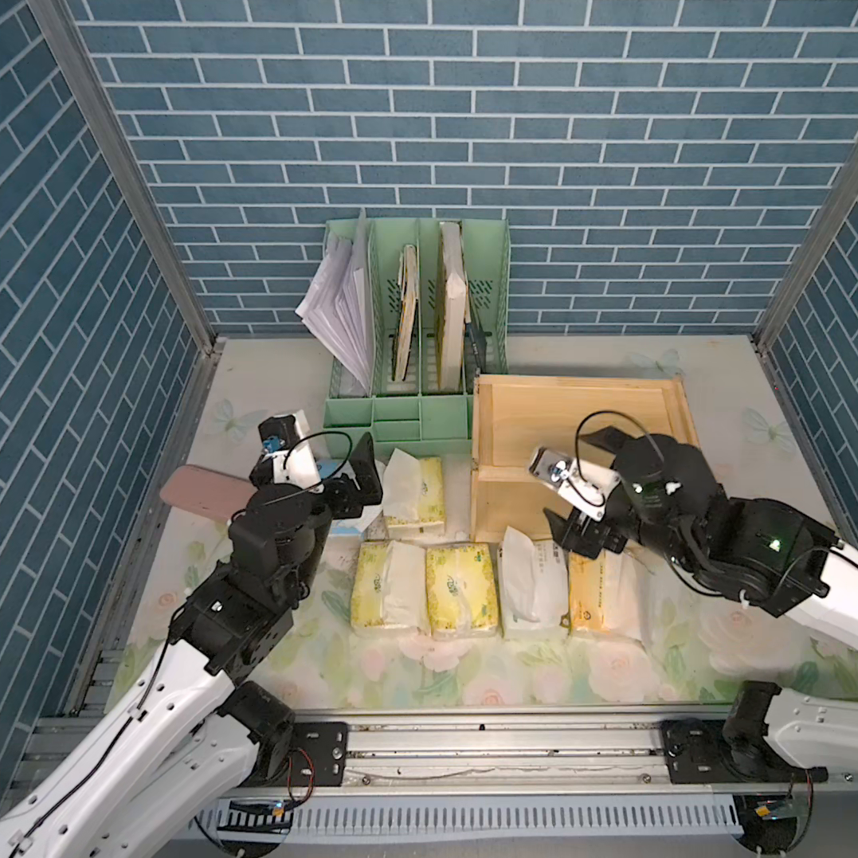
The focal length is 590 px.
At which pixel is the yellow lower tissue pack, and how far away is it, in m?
(464, 592), 0.854 m
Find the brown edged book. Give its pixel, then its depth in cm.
(409, 257), 107.4 cm
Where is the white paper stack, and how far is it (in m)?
(337, 303), 0.923 m
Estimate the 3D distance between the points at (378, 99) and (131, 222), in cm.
48.5
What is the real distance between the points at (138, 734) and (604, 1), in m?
0.967
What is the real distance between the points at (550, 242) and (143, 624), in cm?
91.5
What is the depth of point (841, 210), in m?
1.031
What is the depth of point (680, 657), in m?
0.838
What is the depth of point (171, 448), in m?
1.116
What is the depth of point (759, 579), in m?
0.458
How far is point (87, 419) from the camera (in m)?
0.887
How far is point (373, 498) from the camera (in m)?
0.672
